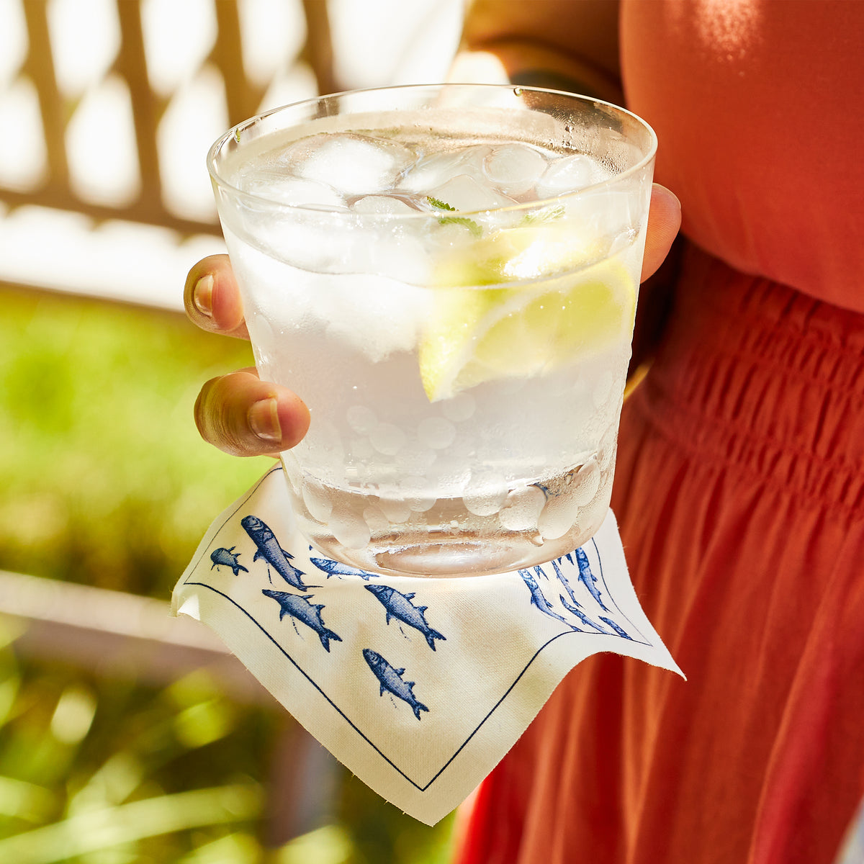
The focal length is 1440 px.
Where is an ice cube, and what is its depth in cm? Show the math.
Position in the image: (349, 161)
Endpoints: (285, 156), (407, 165)
Span in the image = √((407 - 285)² + (165 - 156)²) = 122 px
Physical span ≈ 2.8 cm
Distance = focal length · physical span / span in the image = 1440 · 2.8 / 122 = 33.0 cm
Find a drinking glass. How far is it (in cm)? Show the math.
Position in the image: (443, 312)
Endpoints: (415, 88), (471, 572)
Span in the image = √((471 - 415)² + (572 - 88)²) = 487 px
Physical span ≈ 10.3 cm
Distance = focal length · physical span / span in the image = 1440 · 10.3 / 487 = 30.5 cm
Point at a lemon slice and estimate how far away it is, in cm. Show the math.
Position in the image: (522, 312)
Endpoints: (418, 350), (627, 272)
Span in the image = √((627 - 418)² + (350 - 272)²) = 223 px
Physical span ≈ 4.5 cm
Distance = focal length · physical span / span in the image = 1440 · 4.5 / 223 = 29.1 cm
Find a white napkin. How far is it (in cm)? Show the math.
Position in the image: (407, 644)
Endpoints: (172, 609), (680, 671)
Span in the image = √((680 - 172)² + (671 - 609)²) = 512 px
Physical span ≈ 11.5 cm
Distance = focal length · physical span / span in the image = 1440 · 11.5 / 512 = 32.3 cm
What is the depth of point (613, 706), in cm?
46.7
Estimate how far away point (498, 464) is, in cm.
30.1
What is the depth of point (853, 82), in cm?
34.8
